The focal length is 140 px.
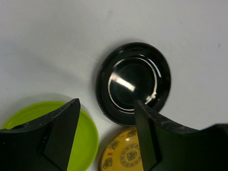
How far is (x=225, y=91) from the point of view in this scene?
1.181ft

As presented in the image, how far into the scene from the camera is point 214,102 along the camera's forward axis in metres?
0.35

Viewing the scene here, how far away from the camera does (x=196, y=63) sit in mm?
312

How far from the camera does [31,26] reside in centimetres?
19.9

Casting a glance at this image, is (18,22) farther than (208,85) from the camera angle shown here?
No

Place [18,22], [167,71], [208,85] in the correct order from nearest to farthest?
1. [18,22]
2. [167,71]
3. [208,85]

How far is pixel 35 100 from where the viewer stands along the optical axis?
21.4 cm

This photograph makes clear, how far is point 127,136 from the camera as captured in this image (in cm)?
27.6

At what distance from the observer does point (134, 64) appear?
25.4 cm

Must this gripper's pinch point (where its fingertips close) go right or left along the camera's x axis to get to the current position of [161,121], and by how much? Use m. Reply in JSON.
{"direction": "right", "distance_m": 0.037}

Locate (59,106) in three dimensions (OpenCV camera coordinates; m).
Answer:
(-0.081, 0.030, 0.217)

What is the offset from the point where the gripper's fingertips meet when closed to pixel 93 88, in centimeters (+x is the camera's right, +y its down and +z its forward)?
(-2.5, -1.4, 9.3)

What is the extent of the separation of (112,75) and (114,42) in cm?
5.7

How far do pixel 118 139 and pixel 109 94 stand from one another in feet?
0.30

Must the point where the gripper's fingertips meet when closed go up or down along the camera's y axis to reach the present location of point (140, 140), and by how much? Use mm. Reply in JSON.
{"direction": "down", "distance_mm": 29}

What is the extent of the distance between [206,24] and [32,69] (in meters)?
0.36

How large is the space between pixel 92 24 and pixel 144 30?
0.314 feet

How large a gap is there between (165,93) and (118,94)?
0.10 m

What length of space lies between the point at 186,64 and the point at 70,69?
9.58 inches

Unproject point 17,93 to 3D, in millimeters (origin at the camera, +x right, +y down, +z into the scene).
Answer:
(-139, 10, 206)

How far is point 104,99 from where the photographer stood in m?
0.24

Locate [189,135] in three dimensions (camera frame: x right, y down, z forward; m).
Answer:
(0.024, 0.015, 0.043)

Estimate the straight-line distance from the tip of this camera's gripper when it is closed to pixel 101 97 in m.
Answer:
0.09

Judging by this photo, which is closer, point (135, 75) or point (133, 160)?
point (135, 75)

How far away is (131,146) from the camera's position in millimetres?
287

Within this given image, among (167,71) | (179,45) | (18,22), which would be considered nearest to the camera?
(18,22)
